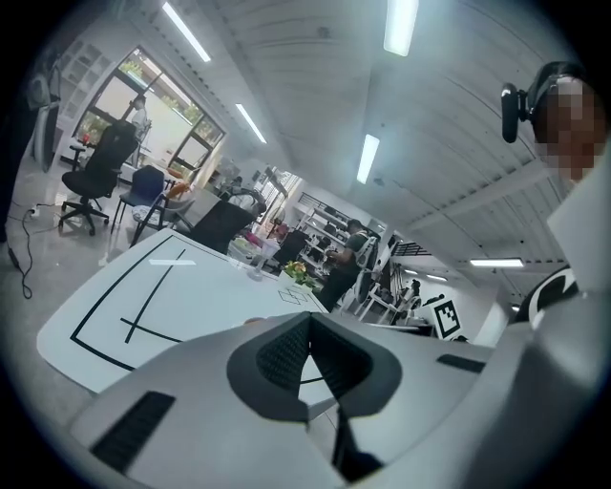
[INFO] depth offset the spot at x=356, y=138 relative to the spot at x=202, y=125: -2.2 ft.
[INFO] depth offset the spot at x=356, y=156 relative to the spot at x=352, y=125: 2.0 ft.
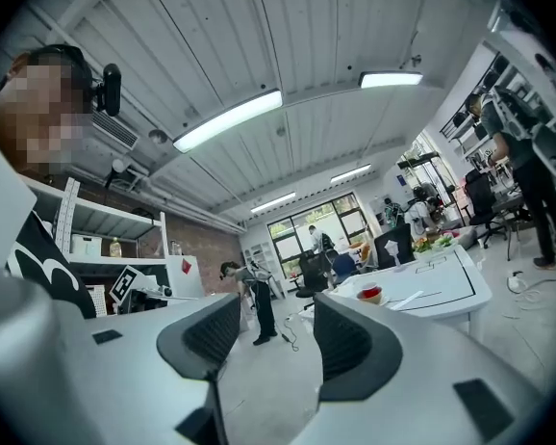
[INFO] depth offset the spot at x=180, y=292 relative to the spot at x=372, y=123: -3.3 ft.
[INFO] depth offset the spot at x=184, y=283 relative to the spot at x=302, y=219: -9.5 ft.
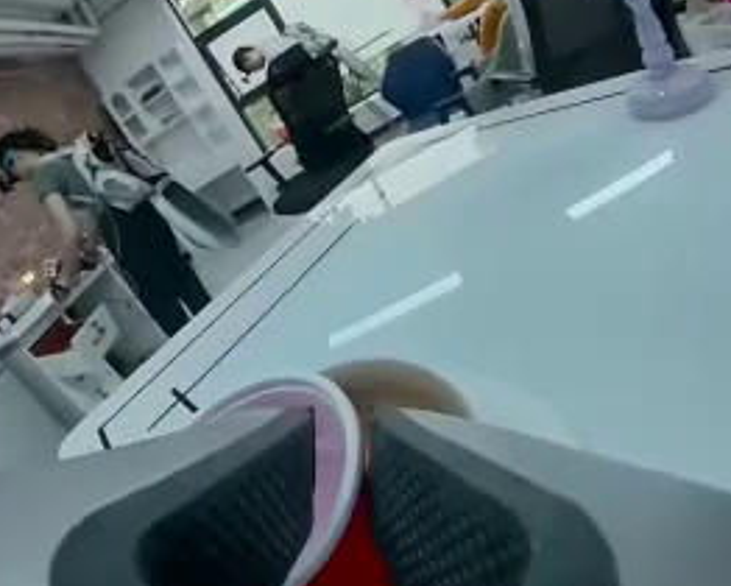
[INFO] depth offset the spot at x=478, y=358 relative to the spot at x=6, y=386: -4.0 ft.
